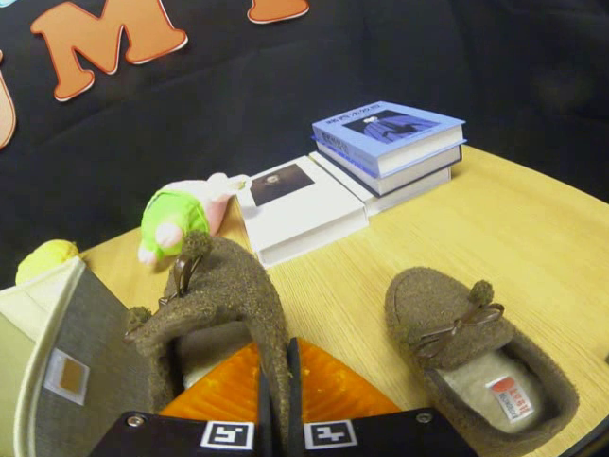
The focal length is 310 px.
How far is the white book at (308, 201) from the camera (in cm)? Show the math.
Actual size ≈ 16.3 cm
Opposite edges: (246, 228), (344, 187)
Apparent size = √((344 − 246)² + (228 − 187)²) = 106 px
Distance = focal length × actual size / apparent size = 310 × 16.3 / 106 = 47.7 cm
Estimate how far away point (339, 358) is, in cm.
24.2
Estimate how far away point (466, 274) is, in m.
0.275
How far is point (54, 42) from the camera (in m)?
0.487
